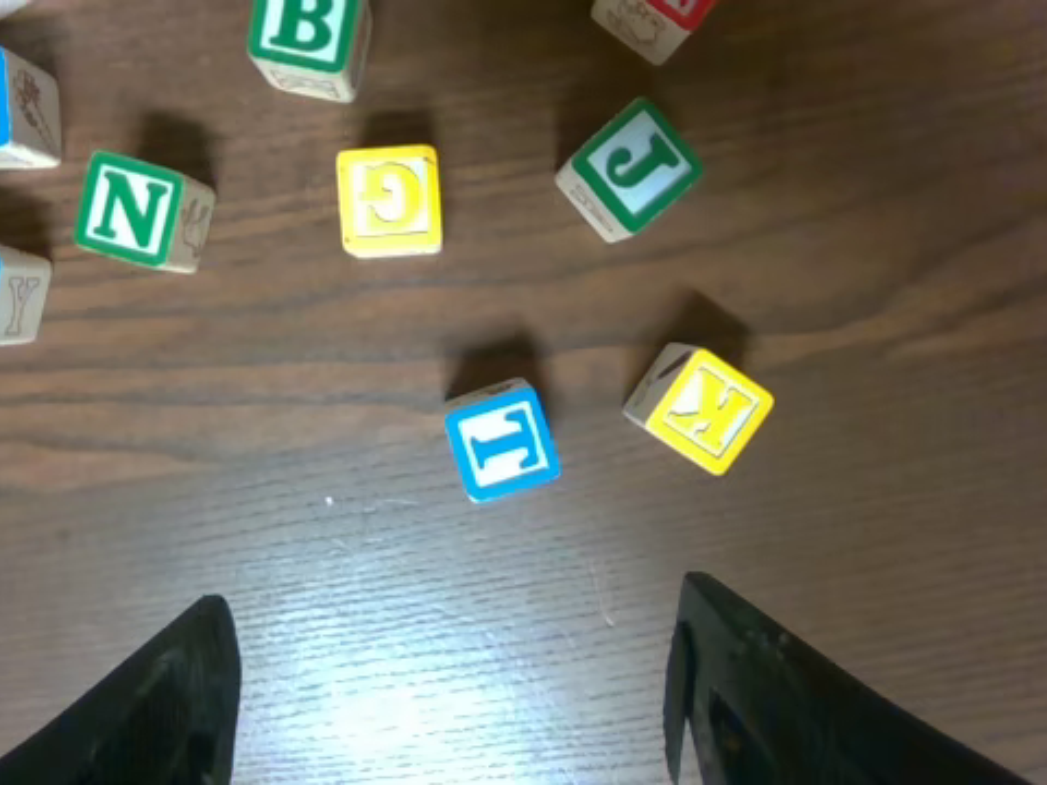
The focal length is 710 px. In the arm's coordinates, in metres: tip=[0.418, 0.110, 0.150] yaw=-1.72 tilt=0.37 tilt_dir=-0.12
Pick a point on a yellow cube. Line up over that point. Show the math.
Yellow cube: at (389, 175)
Where the gripper would land: (444, 461)
Error right in the picture ≈ -0.017 m
Error up in the picture ≈ 0.092 m
Picture right, in the arm's axes = (cos(yaw), sin(yaw)) = (cos(-1.72), sin(-1.72)) = (-0.149, -0.989)
Picture up, in the arm's axes = (-sin(yaw), cos(yaw)) = (0.989, -0.149)
Move = error right × picture right + error up × picture up = -0.017 × (-0.149, -0.989) + 0.092 × (0.989, -0.149) = (0.094, 0.003) m
New position = tip + move = (0.418, 0.110) + (0.094, 0.003) = (0.512, 0.113) m
Length of the move = √(0.094² + 0.003²) = 0.094 m
Lined up before the move (within 0.02 m)? 0.094 ≥ 0.02, so no
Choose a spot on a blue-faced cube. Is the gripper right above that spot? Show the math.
Blue-faced cube: at (496, 424)
Where the gripper would land: (444, 461)
Error right in the picture ≈ 0.017 m
Error up in the picture ≈ 0.017 m
Picture right, in the arm's axes = (cos(yaw), sin(yaw)) = (cos(-1.72), sin(-1.72)) = (-0.149, -0.989)
Picture up, in the arm's axes = (-sin(yaw), cos(yaw)) = (0.989, -0.149)
Move = error right × picture right + error up × picture up = 0.017 × (-0.149, -0.989) + 0.017 × (0.989, -0.149) = (0.014, -0.019) m
New position = tip + move = (0.418, 0.110) + (0.014, -0.019) = (0.432, 0.091) m
Length of the move = √(0.014² + (-0.019)²) = 0.024 m
Lined up (within 0.02 m)? 0.024 ≥ 0.02, so no
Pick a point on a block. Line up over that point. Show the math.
Block: at (631, 171)
Where the gripper would land: (444, 461)
Error right in the picture ≈ 0.056 m
Error up in the picture ≈ 0.093 m
Picture right, in the arm's axes = (cos(yaw), sin(yaw)) = (cos(-1.72), sin(-1.72)) = (-0.149, -0.989)
Picture up, in the arm's axes = (-sin(yaw), cos(yaw)) = (0.989, -0.149)
Move = error right × picture right + error up × picture up = 0.056 × (-0.149, -0.989) + 0.093 × (0.989, -0.149) = (0.084, -0.069) m
New position = tip + move = (0.418, 0.110) + (0.084, -0.069) = (0.502, 0.041) m
Length of the move = √(0.084² + (-0.069)²) = 0.109 m
Lined up before the move (within 0.02 m)? 0.109 ≥ 0.02, so no
